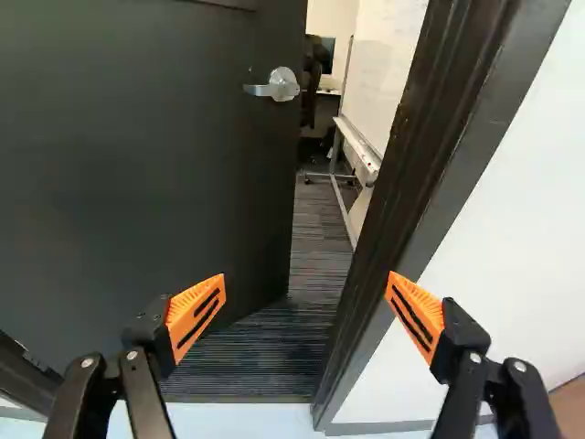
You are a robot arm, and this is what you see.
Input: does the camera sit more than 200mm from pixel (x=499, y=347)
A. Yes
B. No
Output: A
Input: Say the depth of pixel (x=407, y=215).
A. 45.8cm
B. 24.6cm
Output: B
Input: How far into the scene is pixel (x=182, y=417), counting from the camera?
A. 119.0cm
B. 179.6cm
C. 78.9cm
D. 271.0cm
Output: C
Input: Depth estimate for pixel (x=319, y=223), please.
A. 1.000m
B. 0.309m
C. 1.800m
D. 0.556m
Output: C
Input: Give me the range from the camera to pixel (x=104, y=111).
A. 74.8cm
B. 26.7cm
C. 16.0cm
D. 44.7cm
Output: D
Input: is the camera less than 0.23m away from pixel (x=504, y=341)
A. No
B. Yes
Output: A
